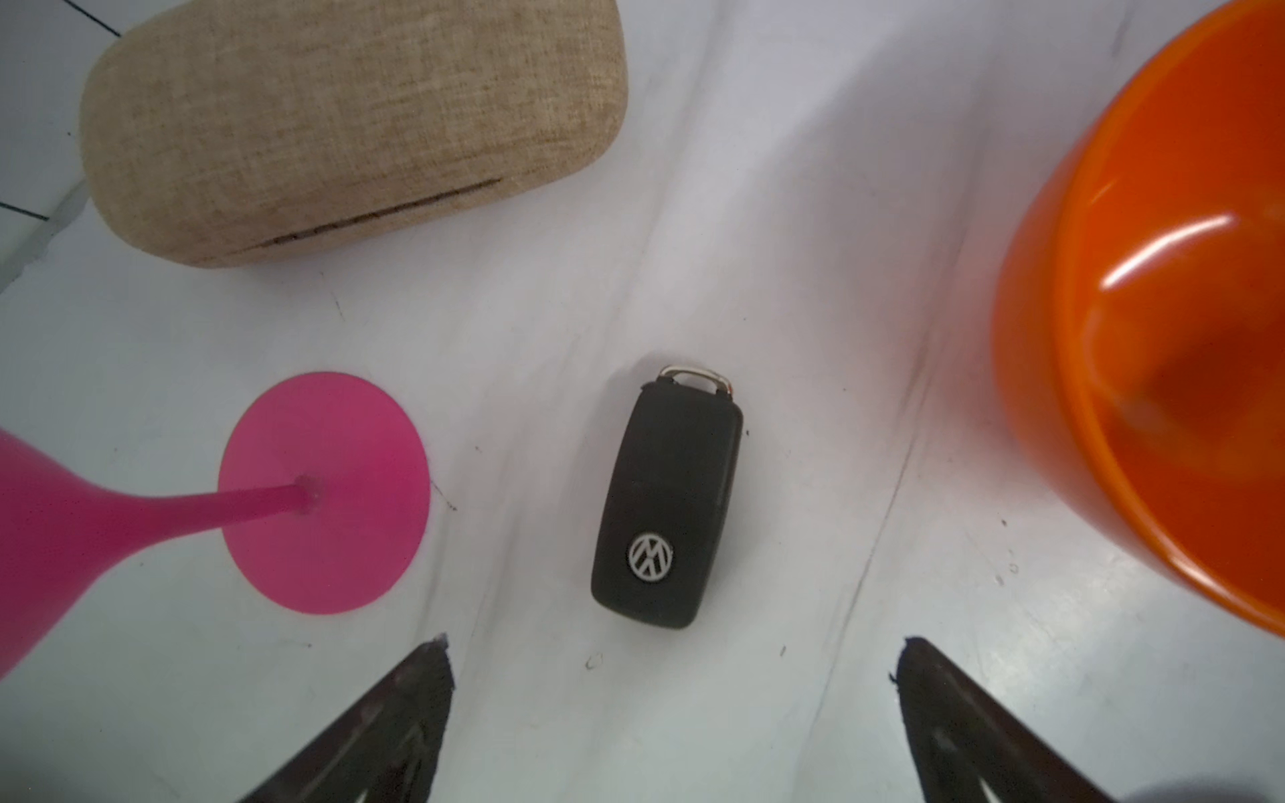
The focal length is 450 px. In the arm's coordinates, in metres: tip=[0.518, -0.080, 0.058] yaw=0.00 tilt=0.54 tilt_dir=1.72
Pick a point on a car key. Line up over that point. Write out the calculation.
Car key: pixel (668, 500)
Spot straight below the gripper: (669, 608)
Gap right in the image ≈ 0.000 m
Gap up in the image ≈ 0.027 m
Image right, in the arm's axes = (cos(yaw), sin(yaw)) = (cos(0.00), sin(0.00)) = (1.000, 0.000)
Image up, in the arm's axes = (-sin(yaw), cos(yaw)) = (0.000, 1.000)
Move = gap right · image right + gap up · image up = 0.000 · (1.000, 0.000) + 0.027 · (0.000, 1.000) = (0.000, 0.027) m
New position = tip + move = (0.518, -0.080) + (0.000, 0.027) = (0.518, -0.053) m
Distance to move = √(0.000² + 0.027²) = 0.027 m
Lined up before the move (within 0.02 m)? 0.027 ≥ 0.02, so no
